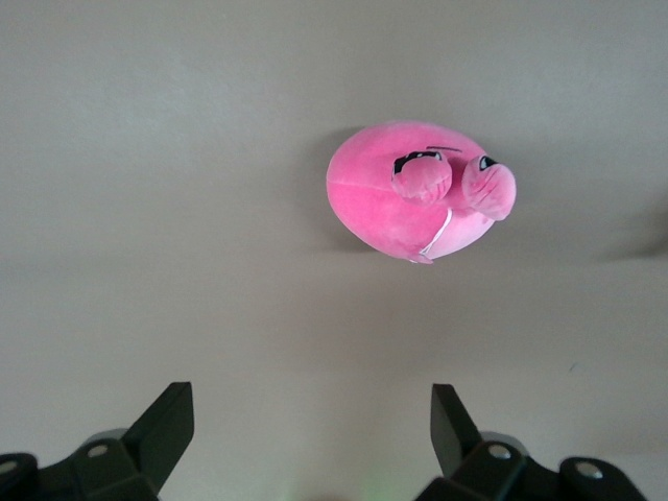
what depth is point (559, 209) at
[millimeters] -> 539 millimeters.
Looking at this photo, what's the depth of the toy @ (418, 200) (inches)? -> 13.3 inches.
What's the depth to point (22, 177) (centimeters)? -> 49.0 centimeters.
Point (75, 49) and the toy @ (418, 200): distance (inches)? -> 16.7 inches.
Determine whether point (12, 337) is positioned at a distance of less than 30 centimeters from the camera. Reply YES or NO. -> NO.
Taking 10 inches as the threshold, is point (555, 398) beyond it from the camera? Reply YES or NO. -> YES.
